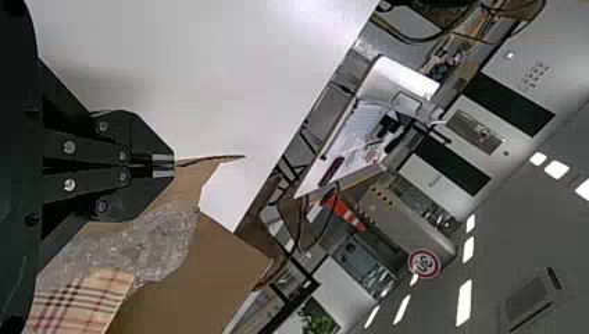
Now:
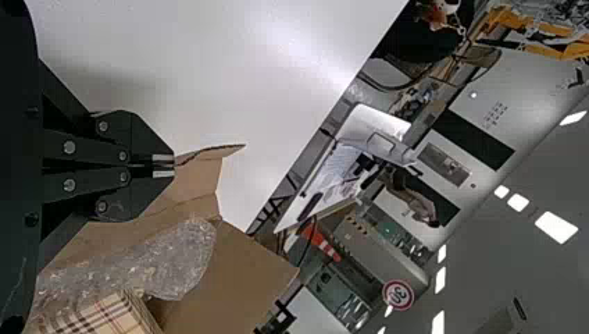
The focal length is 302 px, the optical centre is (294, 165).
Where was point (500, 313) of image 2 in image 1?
[533, 282]
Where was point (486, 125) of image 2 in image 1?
[524, 88]
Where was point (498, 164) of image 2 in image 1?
[535, 130]
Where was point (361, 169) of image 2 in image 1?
[385, 131]
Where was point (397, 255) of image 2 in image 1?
[424, 225]
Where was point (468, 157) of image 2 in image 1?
[502, 124]
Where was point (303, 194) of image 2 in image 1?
[323, 157]
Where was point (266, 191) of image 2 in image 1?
[279, 144]
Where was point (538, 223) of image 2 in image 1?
[579, 190]
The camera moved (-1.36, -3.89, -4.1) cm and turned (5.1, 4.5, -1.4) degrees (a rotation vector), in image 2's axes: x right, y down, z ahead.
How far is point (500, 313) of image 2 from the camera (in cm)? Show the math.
Same point in image 1: (533, 282)
Lens distortion: small
Without the rotation = (533, 282) rotated by (-5.1, -4.5, 1.4) degrees = (502, 312)
Parallax in x = 502 − 500 = 2 px, too small to triangulate
Estimated depth ≈ 354.9 cm
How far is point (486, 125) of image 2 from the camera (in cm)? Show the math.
Same point in image 1: (524, 88)
Lens distortion: small
Without the rotation = (524, 88) rotated by (-5.1, -4.5, 1.4) degrees = (486, 124)
Parallax in y = 124 − 125 = -1 px, too small to triangulate
Estimated depth ≈ 825.8 cm
